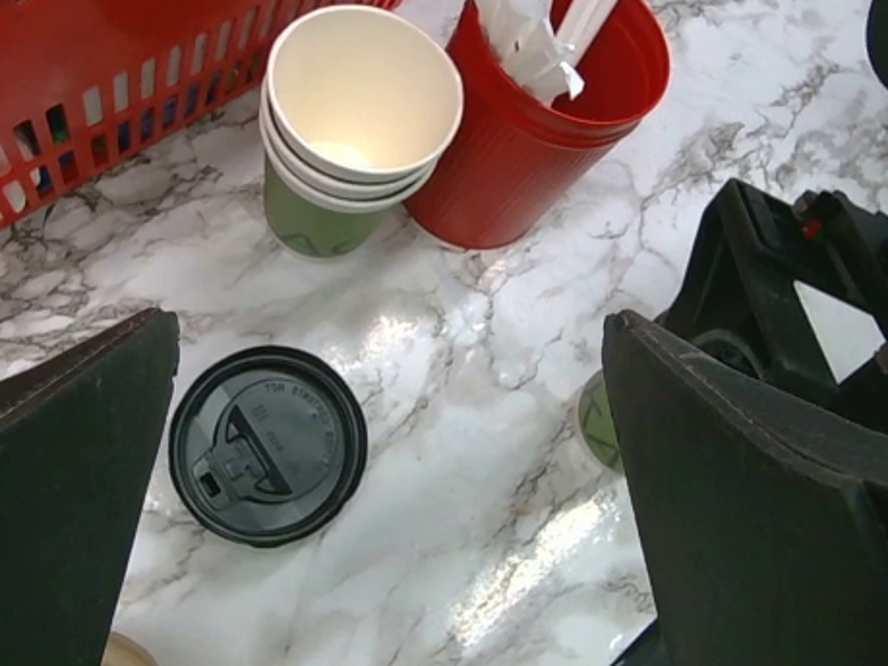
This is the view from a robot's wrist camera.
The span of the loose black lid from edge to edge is 92mm.
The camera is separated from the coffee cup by 438mm.
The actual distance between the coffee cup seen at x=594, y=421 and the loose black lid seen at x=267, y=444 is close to 189mm.
